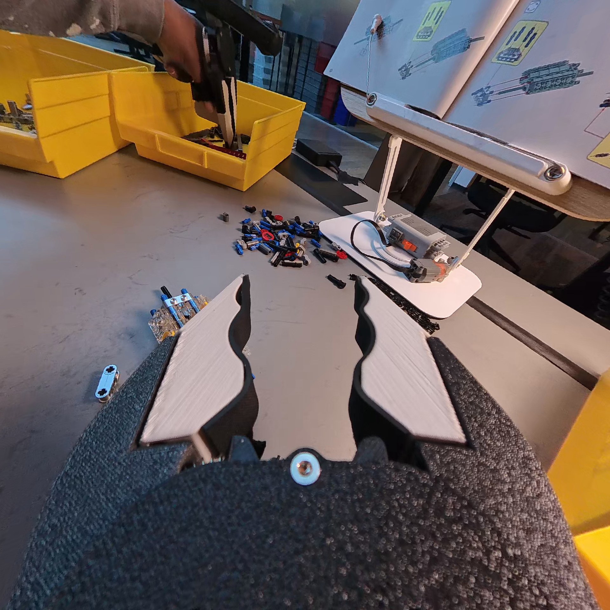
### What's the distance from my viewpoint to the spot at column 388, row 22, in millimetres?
277 mm

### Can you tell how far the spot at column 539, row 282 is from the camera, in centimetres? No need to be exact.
195 cm

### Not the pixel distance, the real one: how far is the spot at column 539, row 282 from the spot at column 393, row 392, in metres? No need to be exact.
2.59 m

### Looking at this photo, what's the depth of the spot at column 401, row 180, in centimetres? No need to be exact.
253 cm

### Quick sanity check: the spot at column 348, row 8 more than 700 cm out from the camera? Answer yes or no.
no

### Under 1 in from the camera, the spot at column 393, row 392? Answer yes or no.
no

